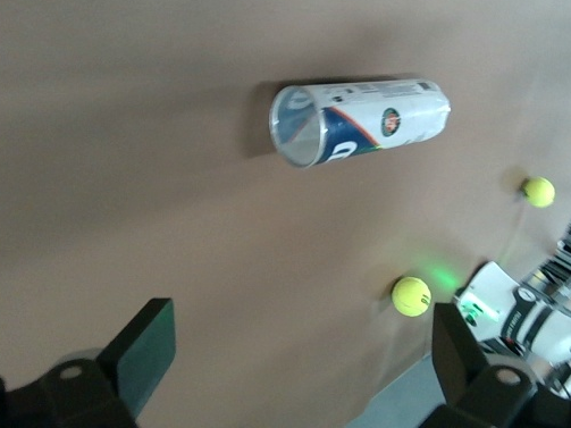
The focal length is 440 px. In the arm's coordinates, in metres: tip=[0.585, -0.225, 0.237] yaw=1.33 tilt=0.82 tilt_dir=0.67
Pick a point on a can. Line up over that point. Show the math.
Can: at (329, 122)
Spot straight below the gripper: (102, 116)
Error right in the picture ~ 0.165 m
Error up in the picture ~ -0.037 m
Picture right, in the arm's axes = (cos(yaw), sin(yaw)) = (cos(1.33), sin(1.33)) = (0.238, 0.971)
Picture up, in the arm's axes = (-sin(yaw), cos(yaw)) = (-0.971, 0.238)
Move = error right * picture right + error up * picture up = 0.165 * (0.238, 0.971) + (-0.037) * (-0.971, 0.238) = (0.075, 0.151) m
New position = tip + move = (0.585, -0.225) + (0.075, 0.151) = (0.660, -0.074) m
Distance to move = sqrt(0.075**2 + 0.151**2) = 0.169 m
Lined up to begin with (within 0.02 m)? 0.169 >= 0.02, so no
